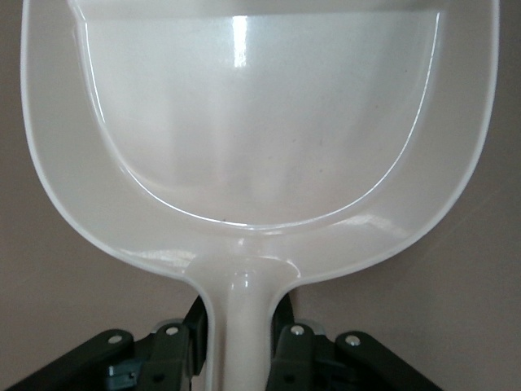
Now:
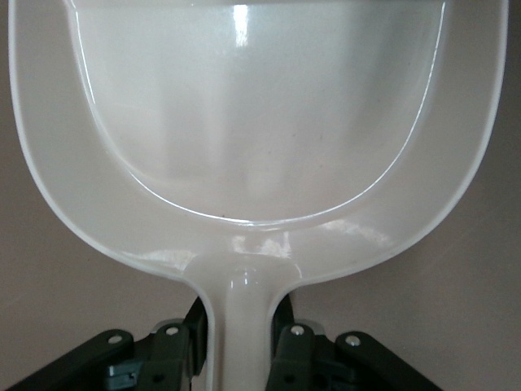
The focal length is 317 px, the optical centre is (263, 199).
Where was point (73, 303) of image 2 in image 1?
[79, 288]
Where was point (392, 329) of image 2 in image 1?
[394, 325]
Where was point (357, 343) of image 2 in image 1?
on the gripper
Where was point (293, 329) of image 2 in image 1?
on the gripper
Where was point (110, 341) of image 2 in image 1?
on the gripper
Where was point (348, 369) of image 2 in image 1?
on the gripper
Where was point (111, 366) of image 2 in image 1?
on the gripper
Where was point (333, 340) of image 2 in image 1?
on the gripper
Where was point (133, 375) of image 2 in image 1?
on the gripper
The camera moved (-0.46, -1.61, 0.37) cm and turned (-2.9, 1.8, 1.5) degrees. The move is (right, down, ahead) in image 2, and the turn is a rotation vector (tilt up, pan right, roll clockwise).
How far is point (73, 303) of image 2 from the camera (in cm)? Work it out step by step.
In image 1: (79, 288)
Lens distortion: small
Corrected for the turn = (79, 288) rotated by (2.9, -1.8, -1.5) degrees = (70, 277)
Disparity in y = 277 - 303 = -26 px
Pixels from centre = 277 - 199 = 78 px
Depth = (focal length * move down - pixels from centre * move ahead) / disparity = (317 * (-1.61) - 78 * 0.37) / (-26) = (-510.37 - 28.86) / (-26) = -539.23 / (-26) = 20.7 cm
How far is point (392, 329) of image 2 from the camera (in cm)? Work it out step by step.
In image 1: (394, 325)
Lens distortion: small
Corrected for the turn = (394, 325) rotated by (2.9, -1.8, -1.5) degrees = (383, 302)
Disparity in y = 302 - 329 = -27 px
Pixels from centre = 302 - 199 = 103 px
Depth = (focal length * move down - pixels from centre * move ahead) / disparity = (317 * (-1.61) - 103 * 0.37) / (-27) = (-510.37 - 38.11) / (-27) = -548.48 / (-27) = 20.3 cm
